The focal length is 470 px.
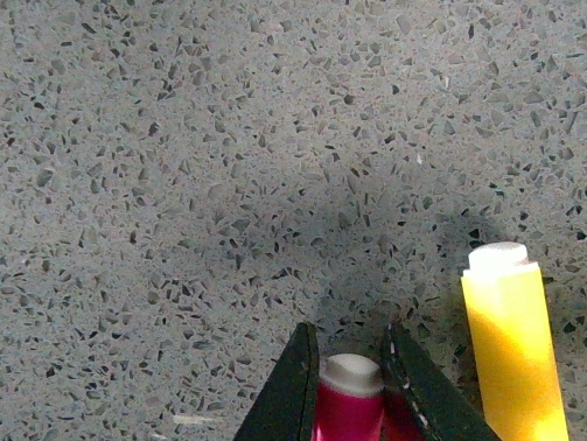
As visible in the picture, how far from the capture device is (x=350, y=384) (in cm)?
8.5

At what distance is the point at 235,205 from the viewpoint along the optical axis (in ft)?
0.360

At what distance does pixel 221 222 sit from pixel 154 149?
0.96 inches

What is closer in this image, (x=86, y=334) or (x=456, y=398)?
(x=456, y=398)

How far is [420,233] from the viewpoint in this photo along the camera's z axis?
0.104 m

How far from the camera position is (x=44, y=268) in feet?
0.374

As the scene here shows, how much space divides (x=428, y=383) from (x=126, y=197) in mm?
80

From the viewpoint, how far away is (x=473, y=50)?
0.106 meters

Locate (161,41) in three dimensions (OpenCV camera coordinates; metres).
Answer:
(-0.032, -0.044, 0.116)

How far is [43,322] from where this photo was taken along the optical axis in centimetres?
11.3

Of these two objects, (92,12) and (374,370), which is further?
(92,12)

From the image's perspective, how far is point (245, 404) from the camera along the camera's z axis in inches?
4.15

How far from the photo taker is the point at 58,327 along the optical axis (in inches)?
4.41

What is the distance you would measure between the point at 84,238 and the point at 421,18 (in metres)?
0.096

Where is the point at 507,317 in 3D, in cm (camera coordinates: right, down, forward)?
(4.1, 1.9, 8.8)

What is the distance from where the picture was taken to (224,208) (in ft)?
0.361

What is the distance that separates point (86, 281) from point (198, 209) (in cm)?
3.3

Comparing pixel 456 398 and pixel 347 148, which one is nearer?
pixel 456 398

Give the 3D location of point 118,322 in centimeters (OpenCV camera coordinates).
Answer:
(-4.2, 2.4, 11.0)
